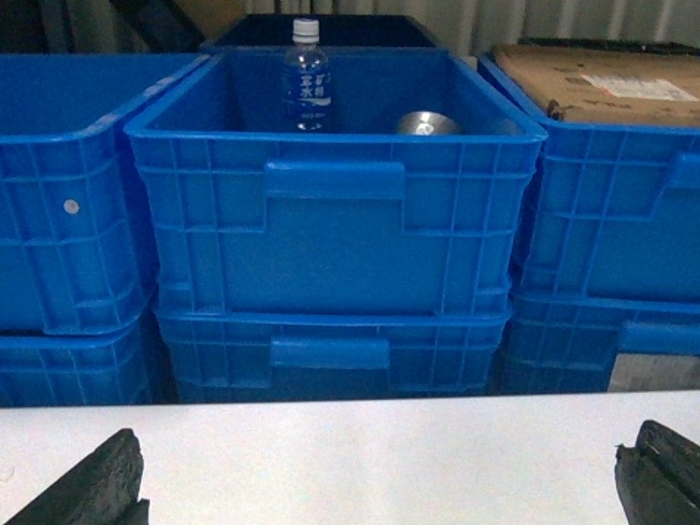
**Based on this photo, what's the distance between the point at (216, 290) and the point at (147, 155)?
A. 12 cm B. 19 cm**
A

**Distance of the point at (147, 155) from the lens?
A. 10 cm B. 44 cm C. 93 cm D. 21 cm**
B

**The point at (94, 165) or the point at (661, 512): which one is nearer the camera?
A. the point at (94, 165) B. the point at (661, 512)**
B

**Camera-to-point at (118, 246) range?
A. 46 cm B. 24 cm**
A

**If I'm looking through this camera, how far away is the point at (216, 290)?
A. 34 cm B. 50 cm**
B

